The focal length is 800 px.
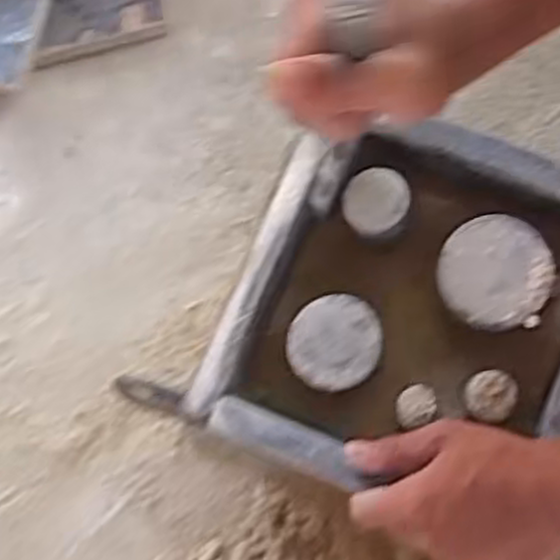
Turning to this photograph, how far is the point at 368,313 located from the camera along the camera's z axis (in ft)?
1.73

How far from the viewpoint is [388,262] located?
586mm

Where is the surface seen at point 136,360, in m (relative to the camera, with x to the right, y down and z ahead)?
(-0.108, 0.060, 0.663)

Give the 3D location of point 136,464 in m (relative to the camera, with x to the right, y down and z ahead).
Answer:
(-0.104, 0.136, 0.651)

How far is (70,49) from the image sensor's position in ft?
2.27

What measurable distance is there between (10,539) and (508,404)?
0.39 m

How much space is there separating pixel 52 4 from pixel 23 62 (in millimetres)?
55

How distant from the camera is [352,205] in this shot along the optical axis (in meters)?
0.53

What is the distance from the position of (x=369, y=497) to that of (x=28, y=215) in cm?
37.0

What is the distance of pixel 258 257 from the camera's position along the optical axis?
54.0 cm

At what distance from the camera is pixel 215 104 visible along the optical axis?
26.88 inches

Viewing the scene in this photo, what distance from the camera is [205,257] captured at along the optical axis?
667 millimetres

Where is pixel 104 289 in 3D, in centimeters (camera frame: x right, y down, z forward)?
(-13.6, 0.5, 67.4)

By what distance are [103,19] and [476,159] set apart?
356 mm

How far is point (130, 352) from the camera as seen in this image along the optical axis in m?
0.66

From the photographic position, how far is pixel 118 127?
692mm
